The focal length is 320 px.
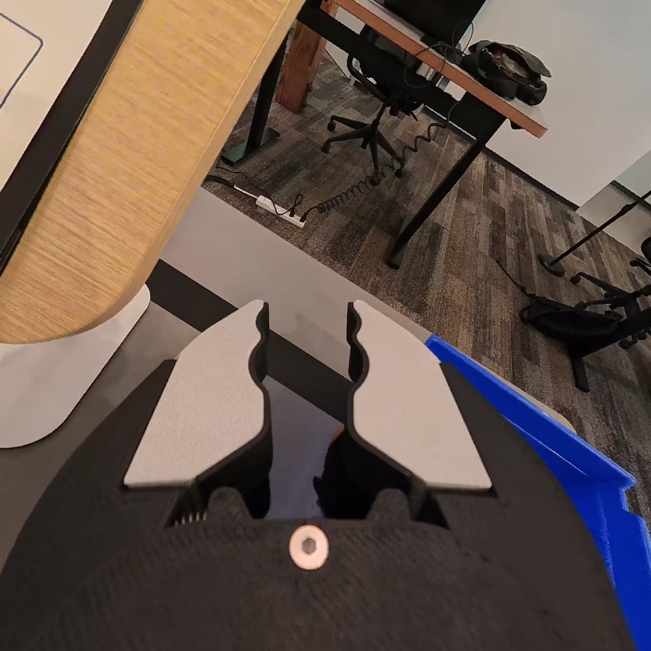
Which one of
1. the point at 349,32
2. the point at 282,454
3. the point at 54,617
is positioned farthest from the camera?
the point at 349,32

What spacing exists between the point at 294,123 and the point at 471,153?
4.359 feet

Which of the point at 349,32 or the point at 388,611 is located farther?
the point at 349,32

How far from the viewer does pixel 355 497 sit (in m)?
0.280

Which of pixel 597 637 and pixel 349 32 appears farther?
pixel 349 32

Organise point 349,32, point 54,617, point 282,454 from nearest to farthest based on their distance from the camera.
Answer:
point 54,617 → point 282,454 → point 349,32

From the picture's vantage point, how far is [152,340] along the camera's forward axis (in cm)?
28.0

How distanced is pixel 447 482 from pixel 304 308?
1.051 ft

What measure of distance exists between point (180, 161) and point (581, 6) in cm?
441.0

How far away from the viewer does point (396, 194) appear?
2.304 meters

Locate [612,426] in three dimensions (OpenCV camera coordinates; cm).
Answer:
(154.1, 54.6, 182.0)

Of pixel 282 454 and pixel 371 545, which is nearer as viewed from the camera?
pixel 371 545

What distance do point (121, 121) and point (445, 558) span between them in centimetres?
13.6

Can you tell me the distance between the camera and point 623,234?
160.94 inches

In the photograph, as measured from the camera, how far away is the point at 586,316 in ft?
6.361

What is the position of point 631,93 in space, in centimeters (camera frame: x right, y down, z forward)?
(279.8, -214.4, 309.1)

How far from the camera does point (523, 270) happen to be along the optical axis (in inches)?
97.31

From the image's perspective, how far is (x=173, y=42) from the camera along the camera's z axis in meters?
0.094

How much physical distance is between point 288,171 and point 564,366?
78.53 inches

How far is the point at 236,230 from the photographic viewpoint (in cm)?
40.2

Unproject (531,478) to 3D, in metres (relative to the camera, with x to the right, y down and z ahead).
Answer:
(0.041, 0.030, 0.066)

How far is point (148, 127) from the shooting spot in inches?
3.78

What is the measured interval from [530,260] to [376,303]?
2720mm
